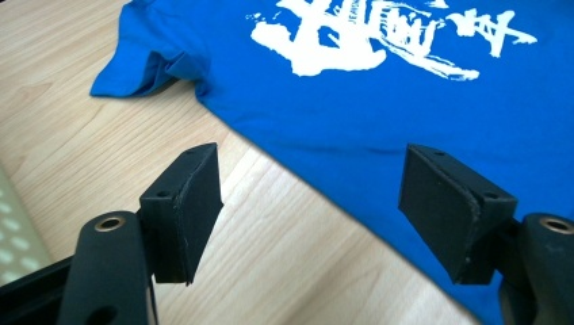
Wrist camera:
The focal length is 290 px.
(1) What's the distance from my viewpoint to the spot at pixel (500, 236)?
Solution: about 2.7 inches
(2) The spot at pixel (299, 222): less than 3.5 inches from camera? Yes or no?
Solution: no
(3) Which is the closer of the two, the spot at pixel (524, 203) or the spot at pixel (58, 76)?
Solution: the spot at pixel (524, 203)
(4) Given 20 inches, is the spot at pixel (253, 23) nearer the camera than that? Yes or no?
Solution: yes
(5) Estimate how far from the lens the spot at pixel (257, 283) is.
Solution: about 6.1 inches
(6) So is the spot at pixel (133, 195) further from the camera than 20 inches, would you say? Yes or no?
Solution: no
